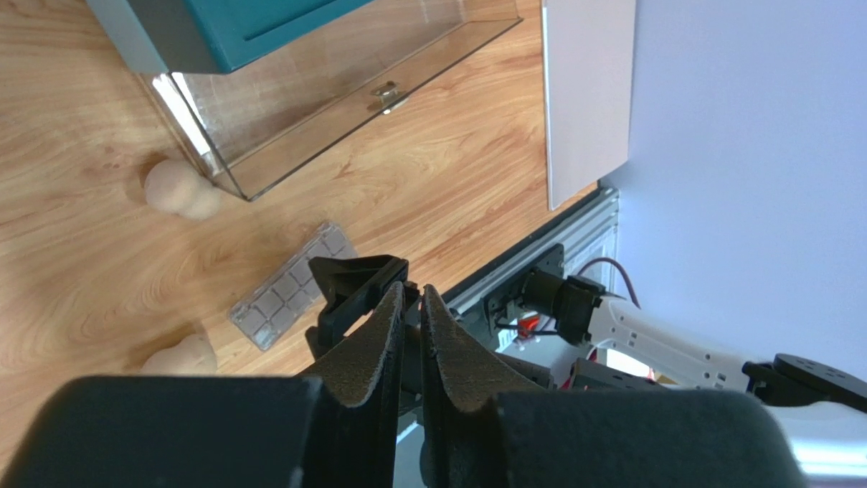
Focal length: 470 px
Of the gripper's right or left sides in the wrist camera view, which one has the gridded palette? -> left
Would the right arm have the shorter reach to the gridded palette, if arms stood at the photo's left and right edges? -> no
